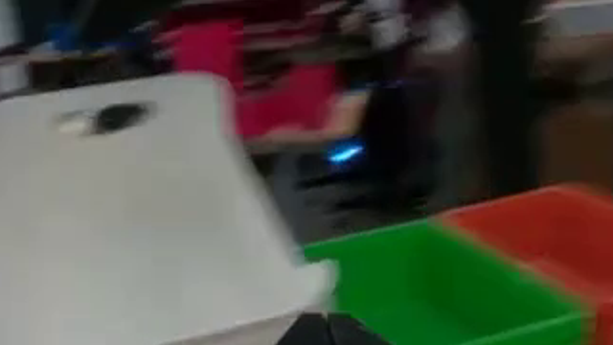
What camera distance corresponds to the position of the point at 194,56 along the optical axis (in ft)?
6.982

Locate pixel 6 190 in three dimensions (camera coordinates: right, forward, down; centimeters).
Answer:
(-15.5, 31.3, 0.9)

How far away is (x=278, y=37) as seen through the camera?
351.3 centimetres

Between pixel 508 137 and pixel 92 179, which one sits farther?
pixel 508 137

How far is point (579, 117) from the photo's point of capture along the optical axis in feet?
6.987

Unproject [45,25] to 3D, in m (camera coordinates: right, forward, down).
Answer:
(-2.037, 4.864, -1.132)

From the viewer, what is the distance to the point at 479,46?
530mm

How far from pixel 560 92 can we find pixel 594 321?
2.137 meters

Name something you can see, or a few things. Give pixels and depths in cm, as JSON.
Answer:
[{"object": "green basket", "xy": [456, 311], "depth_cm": 38.6}]

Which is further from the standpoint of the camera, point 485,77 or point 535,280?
point 485,77

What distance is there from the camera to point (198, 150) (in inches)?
14.15

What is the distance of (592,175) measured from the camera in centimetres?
216.2

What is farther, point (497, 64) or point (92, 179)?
point (497, 64)

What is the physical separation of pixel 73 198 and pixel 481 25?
13.85 inches

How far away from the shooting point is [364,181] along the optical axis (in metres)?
3.491

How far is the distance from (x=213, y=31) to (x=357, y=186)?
1.604 meters

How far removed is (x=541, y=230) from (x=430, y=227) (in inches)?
3.69

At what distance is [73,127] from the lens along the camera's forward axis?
1.153 feet
